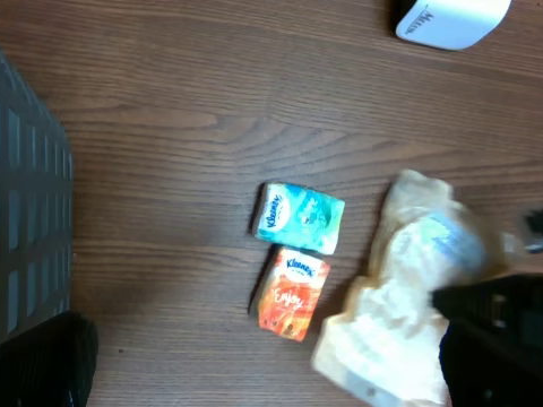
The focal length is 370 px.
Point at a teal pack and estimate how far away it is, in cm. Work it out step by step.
Location: (298, 221)
Edge pixels: (259, 208), (339, 226)
Span in pixels = √((339 − 259)² + (226 − 208)²) = 82 px
True span ≈ 7.6 cm
Depth = focal length × true span ÷ span in pixels = 370 × 7.6 ÷ 82 = 34.3 cm
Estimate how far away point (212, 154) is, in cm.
34.1
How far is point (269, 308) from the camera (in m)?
0.327
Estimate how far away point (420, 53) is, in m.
0.385
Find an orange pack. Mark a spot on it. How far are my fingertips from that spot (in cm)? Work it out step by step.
Where the fingertips would meet: pixel (262, 334), depth ≈ 9.5 cm
Orange pack: pixel (290, 292), depth ≈ 32.9 cm
Forward = object depth − fingertip depth = 32.9 − 9.5 = 23.4 cm
Right of the fingertips ≈ 2.3 cm
Down from the fingertips ≈ 4.5 cm
Straight-line distance = √(forward² + right² + down²) = √(23.4² + 2.3² + 4.5²) = 23.9 cm
